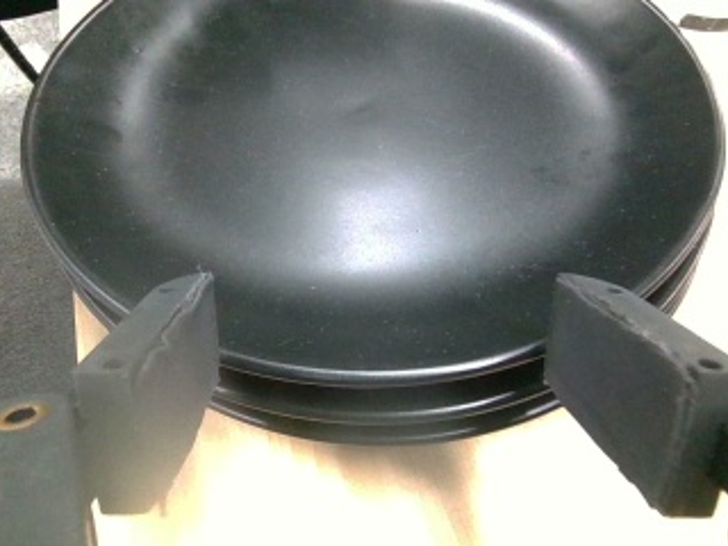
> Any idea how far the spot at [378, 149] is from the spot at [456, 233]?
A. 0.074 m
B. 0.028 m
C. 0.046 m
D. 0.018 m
C
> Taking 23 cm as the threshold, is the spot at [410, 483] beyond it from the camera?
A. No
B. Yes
A
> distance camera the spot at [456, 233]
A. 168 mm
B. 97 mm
A
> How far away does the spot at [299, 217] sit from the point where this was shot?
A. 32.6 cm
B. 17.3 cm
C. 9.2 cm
B
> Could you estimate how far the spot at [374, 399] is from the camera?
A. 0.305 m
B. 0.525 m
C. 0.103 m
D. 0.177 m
C
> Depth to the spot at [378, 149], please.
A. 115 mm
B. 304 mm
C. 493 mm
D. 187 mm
D
